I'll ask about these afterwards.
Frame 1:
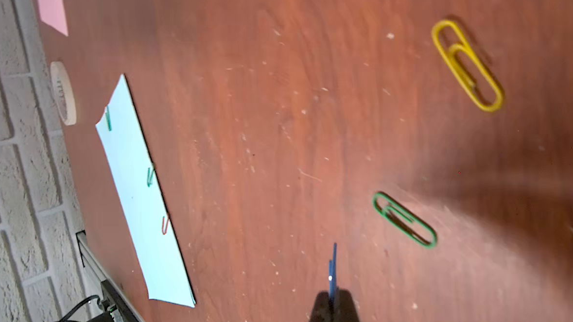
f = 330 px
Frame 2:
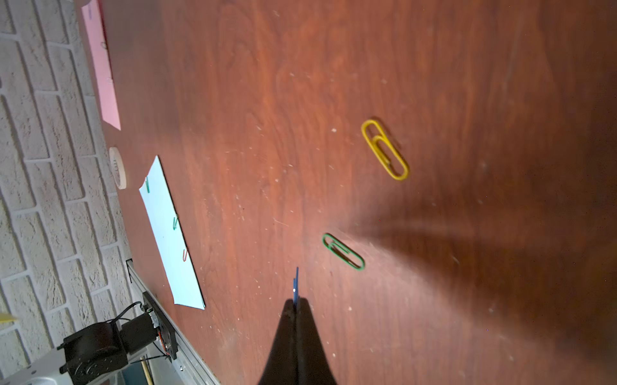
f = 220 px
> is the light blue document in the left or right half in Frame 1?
Left
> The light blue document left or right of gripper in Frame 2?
Left
